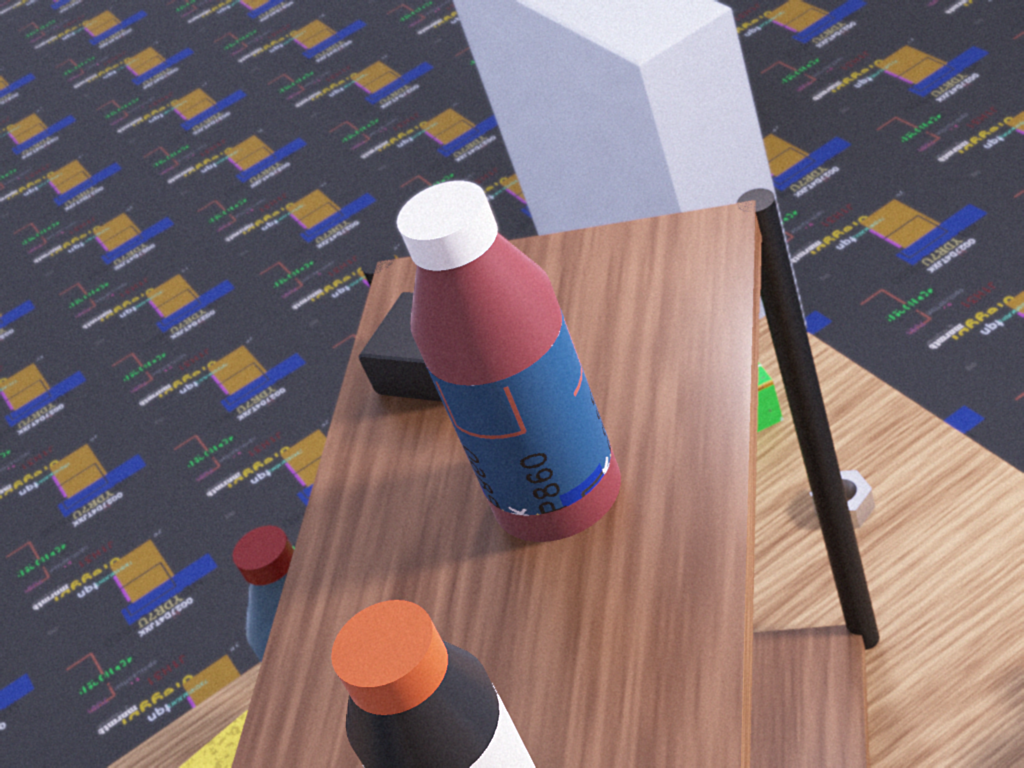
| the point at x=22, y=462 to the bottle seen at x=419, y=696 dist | 2.38 m |
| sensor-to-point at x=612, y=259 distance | 0.70 m |
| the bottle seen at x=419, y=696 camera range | 0.44 m |
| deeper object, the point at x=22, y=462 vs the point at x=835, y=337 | the point at x=22, y=462 |
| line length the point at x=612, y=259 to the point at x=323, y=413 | 1.87 m |
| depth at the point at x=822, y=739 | 0.85 m |
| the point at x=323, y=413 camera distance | 2.54 m |
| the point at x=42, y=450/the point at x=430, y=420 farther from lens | the point at x=42, y=450 |
